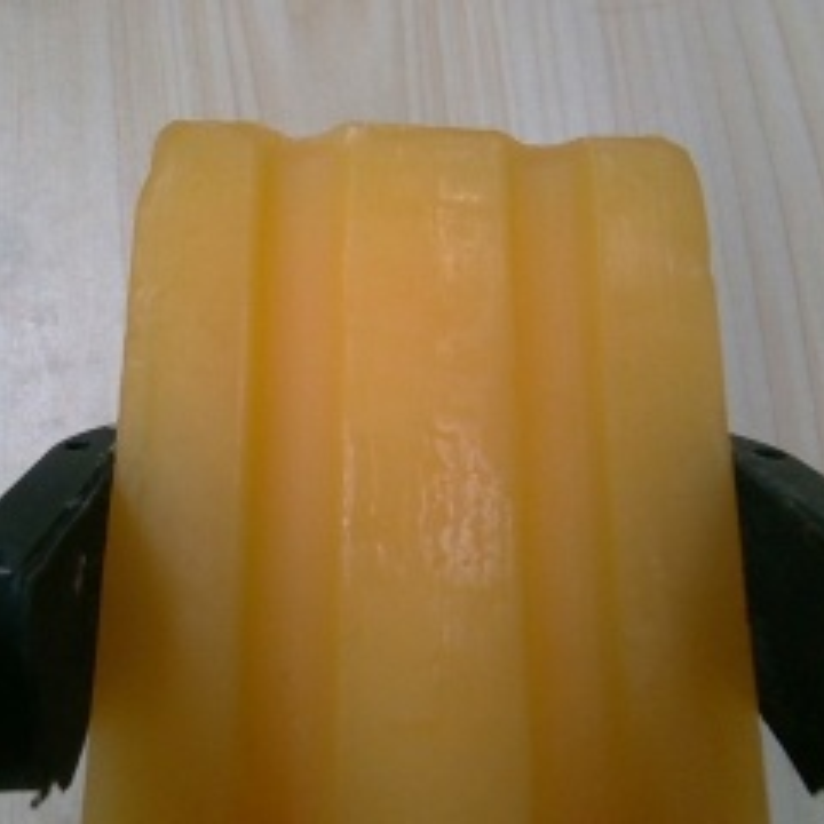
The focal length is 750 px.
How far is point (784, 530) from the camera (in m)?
0.07
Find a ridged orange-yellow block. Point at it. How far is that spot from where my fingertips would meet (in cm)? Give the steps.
Where the fingertips would meet: at (394, 455), depth ≈ 11.2 cm
Ridged orange-yellow block: at (424, 626), depth ≈ 7.3 cm
Ahead = object depth - fingertip depth = 7.3 - 11.2 = -3.9 cm
Right of the fingertips ≈ 0.0 cm
Down from the fingertips ≈ 1.5 cm
Distance = sqrt(ahead^2 + right^2 + down^2) = sqrt((-3.9)^2 + 0.0^2 + 1.5^2) = 4.2 cm
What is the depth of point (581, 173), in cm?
8.5
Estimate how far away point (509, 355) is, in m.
0.08
